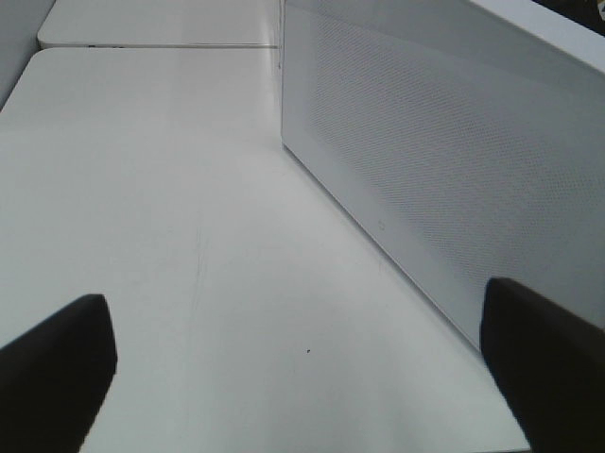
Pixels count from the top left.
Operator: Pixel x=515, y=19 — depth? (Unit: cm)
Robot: 24.9 cm
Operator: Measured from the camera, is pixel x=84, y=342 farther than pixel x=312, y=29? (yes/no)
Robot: no
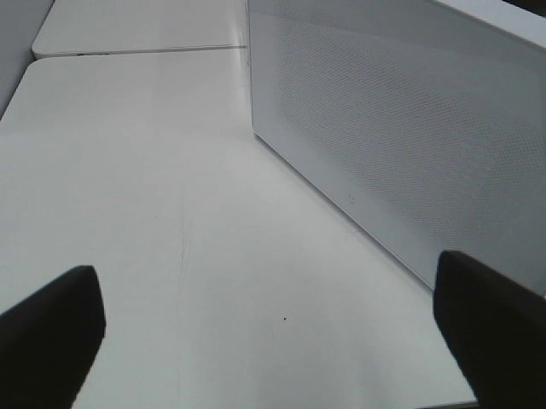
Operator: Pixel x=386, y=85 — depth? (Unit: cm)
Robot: 32.0 cm
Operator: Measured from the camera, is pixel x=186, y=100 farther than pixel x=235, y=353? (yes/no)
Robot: yes
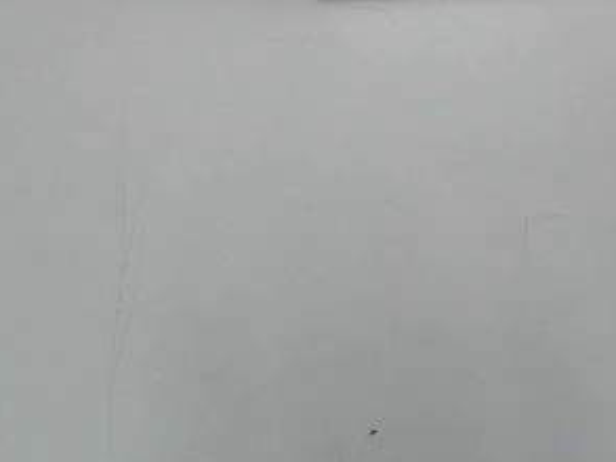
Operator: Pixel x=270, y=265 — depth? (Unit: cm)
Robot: 43.2 cm
